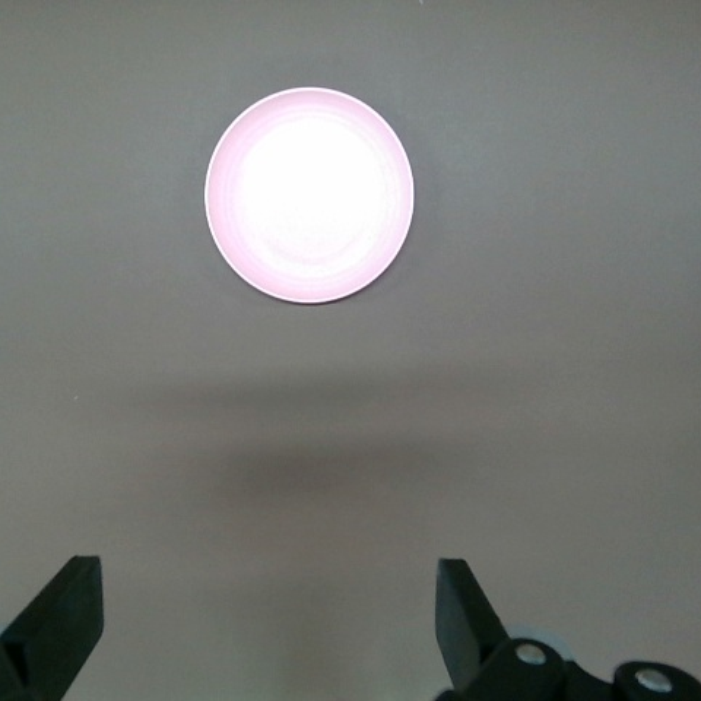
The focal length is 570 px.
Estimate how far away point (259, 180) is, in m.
0.550
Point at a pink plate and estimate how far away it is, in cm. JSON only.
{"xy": [310, 175], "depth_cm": 54.8}
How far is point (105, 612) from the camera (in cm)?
64.4
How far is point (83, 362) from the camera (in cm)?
59.6
